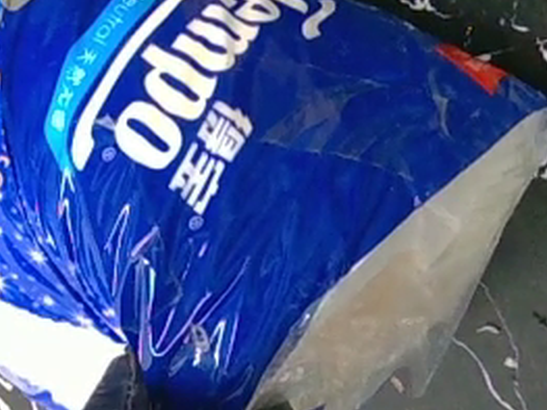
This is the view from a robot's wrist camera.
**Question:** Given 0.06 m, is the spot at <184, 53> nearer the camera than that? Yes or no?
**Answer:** No.

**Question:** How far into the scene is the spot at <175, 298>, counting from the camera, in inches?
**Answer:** About 4.7 in.

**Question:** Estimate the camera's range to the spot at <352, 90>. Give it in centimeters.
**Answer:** About 13.5 cm.

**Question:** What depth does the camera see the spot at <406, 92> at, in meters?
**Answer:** About 0.138 m.

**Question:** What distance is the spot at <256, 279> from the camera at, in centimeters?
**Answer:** About 11.8 cm.

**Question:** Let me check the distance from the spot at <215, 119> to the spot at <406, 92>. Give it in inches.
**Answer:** About 1.3 in.

